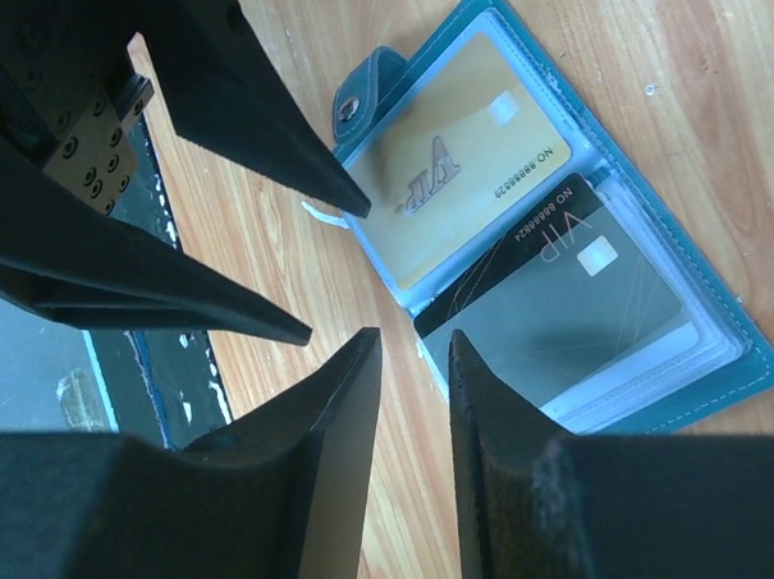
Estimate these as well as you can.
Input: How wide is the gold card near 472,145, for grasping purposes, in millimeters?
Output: about 54 millimeters
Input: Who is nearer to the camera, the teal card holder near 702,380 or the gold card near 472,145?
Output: the teal card holder
